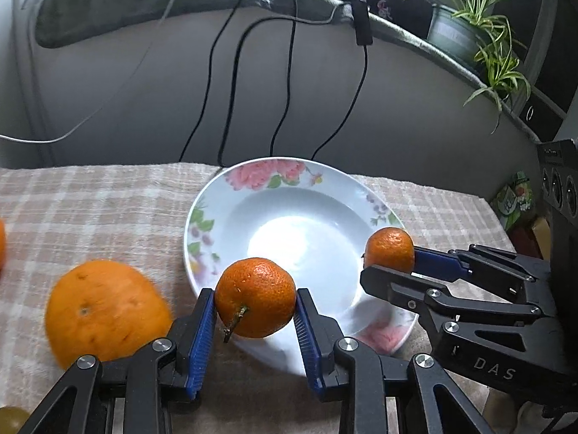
**Question:** If a robot that mixes up left and right were told to grab the one on the left in this view, which of the stemmed mandarin at [255, 301] or the large orange at [105, 312] would it grab?
**Answer:** the stemmed mandarin

**Question:** After a 90-degree clockwise rotation of the image, is the large orange at [105, 312] positioned above or below the stemmed mandarin at [255, 301]?
**Answer:** above

**Question:** If you cut the picture in two and binned the half without the part of the flowered plate at [383, 219], which half, left or right, did you bin?
**Answer:** left

